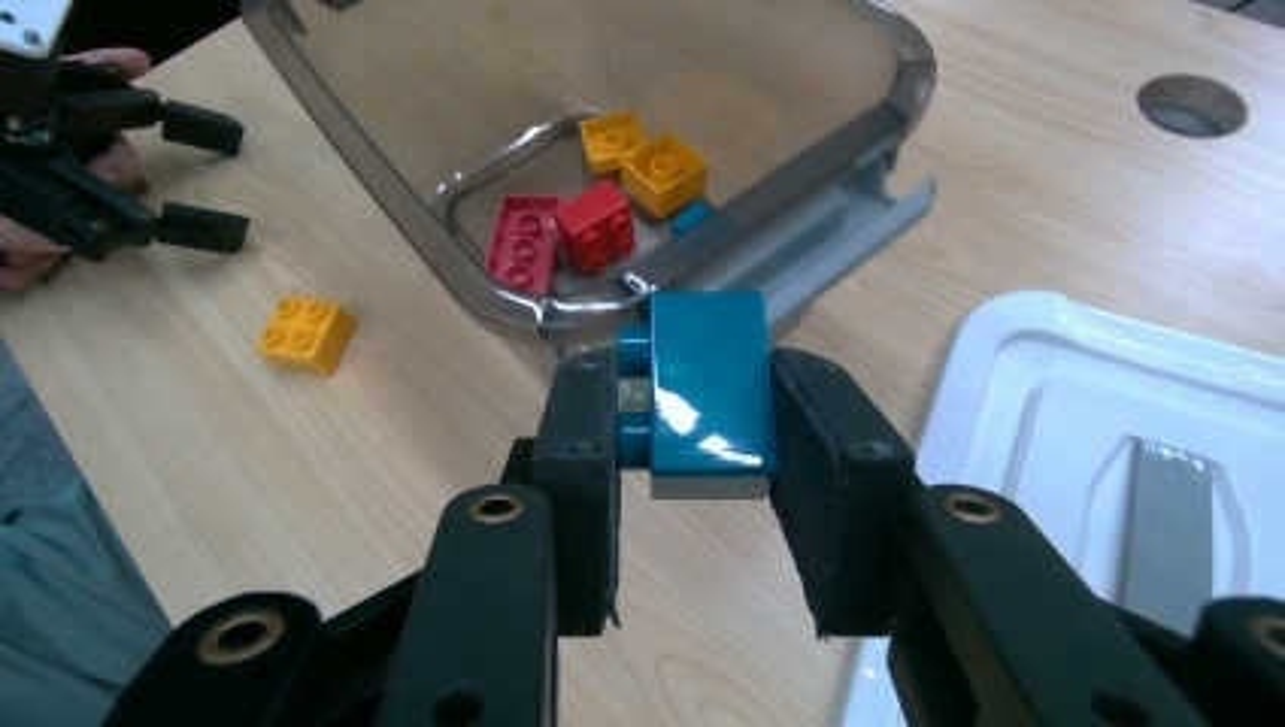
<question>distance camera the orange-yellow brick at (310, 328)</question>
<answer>Somewhere near 309 mm.</answer>
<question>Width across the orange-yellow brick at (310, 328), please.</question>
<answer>About 37 mm, judging by the image.</answer>
